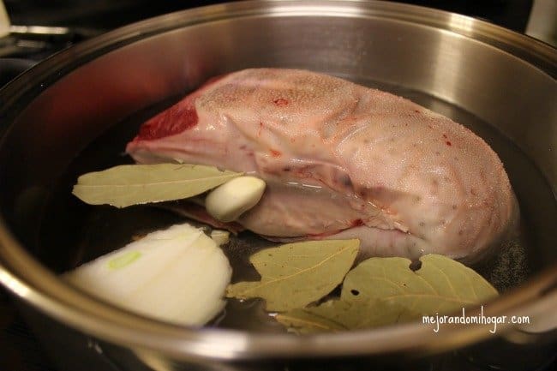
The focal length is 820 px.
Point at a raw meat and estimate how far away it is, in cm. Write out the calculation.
Position in the image: (339, 161)
Opposite edges: (154, 116), (514, 212)
Apparent size = sqrt((514 - 154)**2 + (212 - 116)**2) = 373 px
Actual size ~ 18.8 cm
Distance from the camera = focal length * actual size / apparent size = 820 * 18.8 / 373 = 41.3 cm
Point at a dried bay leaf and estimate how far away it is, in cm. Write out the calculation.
Position in the image: (392, 296)
Opposite edges: (276, 318), (482, 277)
Apparent size = sqrt((482 - 276)**2 + (318 - 277)**2) = 210 px
Actual size ~ 9.2 cm
Distance from the camera = focal length * actual size / apparent size = 820 * 9.2 / 210 = 35.9 cm
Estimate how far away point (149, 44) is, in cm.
51.5
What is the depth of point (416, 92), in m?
0.530
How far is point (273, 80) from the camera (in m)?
0.442
